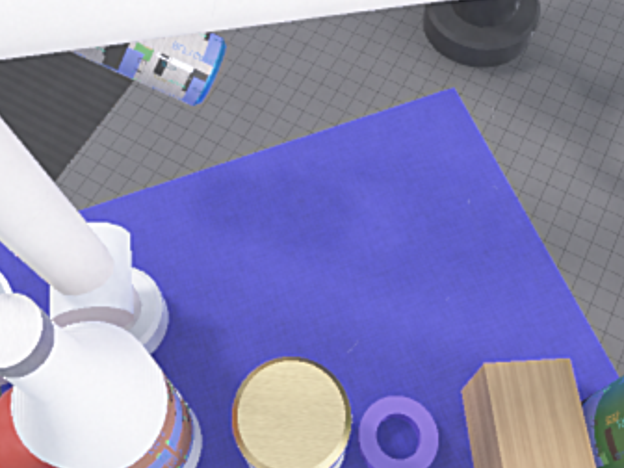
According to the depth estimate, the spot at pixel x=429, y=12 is 68.8 cm from the camera.
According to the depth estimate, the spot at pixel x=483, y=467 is 53.1 cm from the camera.
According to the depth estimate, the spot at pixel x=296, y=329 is 60.1 cm from the camera.
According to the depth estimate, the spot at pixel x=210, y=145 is 66.8 cm from the camera.
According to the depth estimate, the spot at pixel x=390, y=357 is 59.3 cm from the camera.
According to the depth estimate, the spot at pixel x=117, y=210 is 64.2 cm from the camera.
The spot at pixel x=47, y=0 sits 26.1 cm from the camera.
